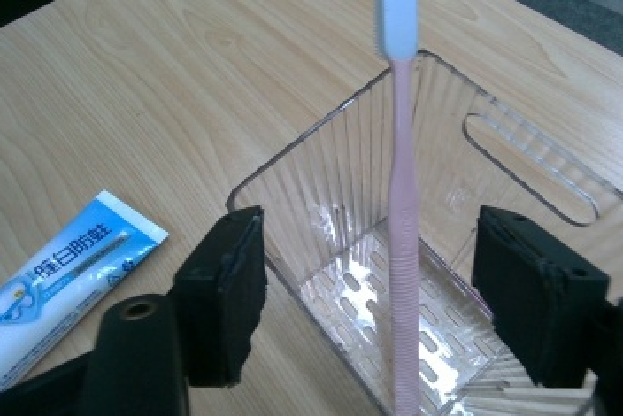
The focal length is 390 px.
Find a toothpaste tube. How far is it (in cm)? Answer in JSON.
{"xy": [39, 305], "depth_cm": 20.0}
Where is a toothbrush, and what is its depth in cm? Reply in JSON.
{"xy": [402, 192], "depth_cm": 14.2}
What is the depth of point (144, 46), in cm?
31.9
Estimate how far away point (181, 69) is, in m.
0.304
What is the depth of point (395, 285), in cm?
15.3
